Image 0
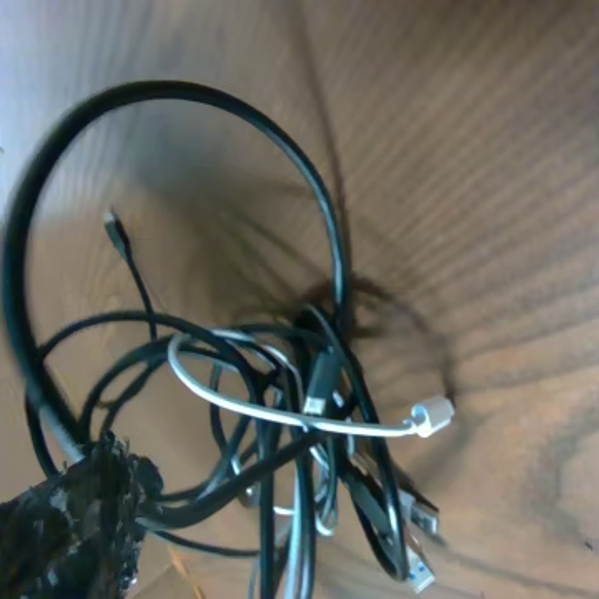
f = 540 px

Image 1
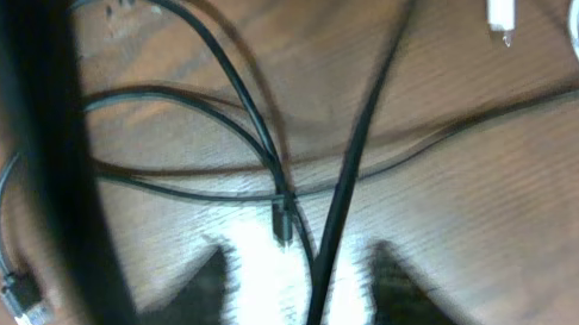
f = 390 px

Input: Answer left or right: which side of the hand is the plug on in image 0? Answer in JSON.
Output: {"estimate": "right"}
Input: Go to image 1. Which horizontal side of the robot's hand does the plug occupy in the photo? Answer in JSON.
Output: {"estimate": "left"}
